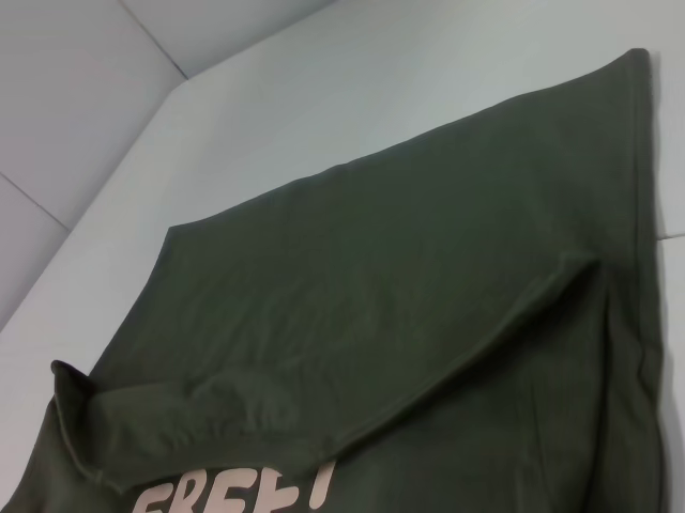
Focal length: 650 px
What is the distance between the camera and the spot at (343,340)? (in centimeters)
I'd say 45.2 centimeters.
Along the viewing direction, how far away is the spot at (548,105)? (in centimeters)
Somewhere near 49.9 centimeters.
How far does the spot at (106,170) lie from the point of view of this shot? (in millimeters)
I'd say 1061 millimeters.
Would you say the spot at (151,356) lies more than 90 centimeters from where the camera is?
no
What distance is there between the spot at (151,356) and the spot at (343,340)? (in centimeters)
That's roughly 22.9 centimeters.
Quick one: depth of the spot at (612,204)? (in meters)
Somewhere near 0.394 meters.
